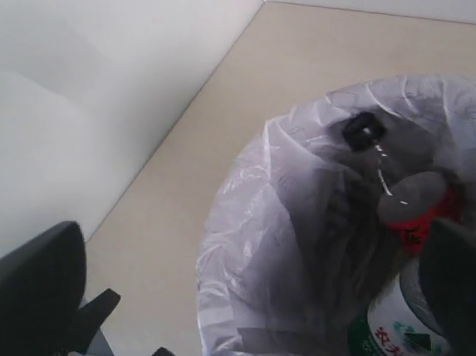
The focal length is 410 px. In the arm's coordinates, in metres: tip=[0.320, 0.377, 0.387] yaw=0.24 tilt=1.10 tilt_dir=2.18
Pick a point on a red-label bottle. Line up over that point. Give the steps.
Red-label bottle: at (418, 221)
Going straight down, the gripper lands: below the picture
Gap right in the picture ~ 0.007 m
Gap up in the picture ~ 0.090 m
Picture right, in the arm's axes = (cos(yaw), sin(yaw)) = (cos(0.24), sin(0.24)) = (0.971, 0.238)
Picture up, in the arm's axes = (-sin(yaw), cos(yaw)) = (-0.238, 0.971)
Move = gap right * picture right + gap up * picture up = 0.007 * (0.971, 0.238) + 0.090 * (-0.238, 0.971) = (-0.015, 0.089) m
New position = tip + move = (0.320, 0.377) + (-0.015, 0.089) = (0.305, 0.466) m
Length of the move = sqrt((-0.015)**2 + 0.089**2) = 0.090 m
Lined up before moving (within 0.02 m)? 0.090 >= 0.02, so no
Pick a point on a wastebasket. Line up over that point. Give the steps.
Wastebasket: at (264, 207)
Going straight down, the gripper lands: below the picture
Gap right in the picture ~ -0.106 m
Gap up in the picture ~ 0.115 m
Picture right, in the arm's axes = (cos(yaw), sin(yaw)) = (cos(0.24), sin(0.24)) = (0.971, 0.238)
Picture up, in the arm's axes = (-sin(yaw), cos(yaw)) = (-0.238, 0.971)
Move = gap right * picture right + gap up * picture up = -0.106 * (0.971, 0.238) + 0.115 * (-0.238, 0.971) = (-0.130, 0.086) m
New position = tip + move = (0.320, 0.377) + (-0.130, 0.086) = (0.190, 0.463) m
Length of the move = sqrt((-0.130)**2 + 0.086**2) = 0.156 m
Lined up before moving (within 0.02 m)? 0.156 >= 0.02, so no
